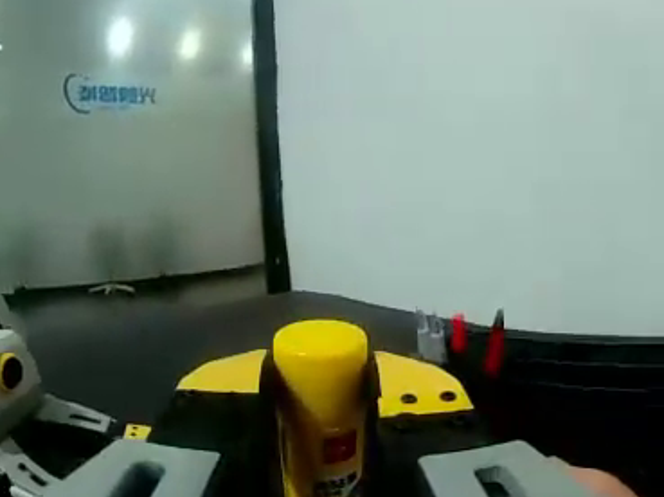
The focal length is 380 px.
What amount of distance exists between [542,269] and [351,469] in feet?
1.66

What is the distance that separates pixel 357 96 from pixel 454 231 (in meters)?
0.35

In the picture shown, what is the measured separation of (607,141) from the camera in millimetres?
404

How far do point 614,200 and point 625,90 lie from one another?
0.15 m

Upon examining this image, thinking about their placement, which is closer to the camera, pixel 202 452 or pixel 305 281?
pixel 202 452

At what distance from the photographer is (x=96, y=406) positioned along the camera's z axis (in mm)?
376

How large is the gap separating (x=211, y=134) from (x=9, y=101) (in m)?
0.54

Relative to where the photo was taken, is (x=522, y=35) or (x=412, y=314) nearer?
(x=522, y=35)

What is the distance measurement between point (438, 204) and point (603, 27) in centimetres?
40.6

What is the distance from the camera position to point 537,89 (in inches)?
18.33

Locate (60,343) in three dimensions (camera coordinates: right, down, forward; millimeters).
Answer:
(-501, 203, 569)

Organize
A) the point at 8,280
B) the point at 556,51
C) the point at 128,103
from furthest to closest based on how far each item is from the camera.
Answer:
the point at 128,103 → the point at 8,280 → the point at 556,51

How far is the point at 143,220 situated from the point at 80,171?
194mm

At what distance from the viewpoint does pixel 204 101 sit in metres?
0.90

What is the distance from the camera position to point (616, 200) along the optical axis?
16.17 inches

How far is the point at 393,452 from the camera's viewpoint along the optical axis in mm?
71

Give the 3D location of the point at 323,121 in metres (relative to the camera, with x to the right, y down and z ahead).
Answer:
(-0.021, -0.293, 0.850)

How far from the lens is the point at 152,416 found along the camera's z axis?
37.5cm

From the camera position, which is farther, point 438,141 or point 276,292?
point 276,292

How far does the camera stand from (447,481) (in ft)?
0.19

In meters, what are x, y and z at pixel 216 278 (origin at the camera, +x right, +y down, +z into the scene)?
(-0.298, 0.084, 0.963)

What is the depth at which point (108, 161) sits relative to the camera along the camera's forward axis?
766 millimetres

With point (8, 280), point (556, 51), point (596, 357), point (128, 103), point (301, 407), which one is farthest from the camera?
point (128, 103)
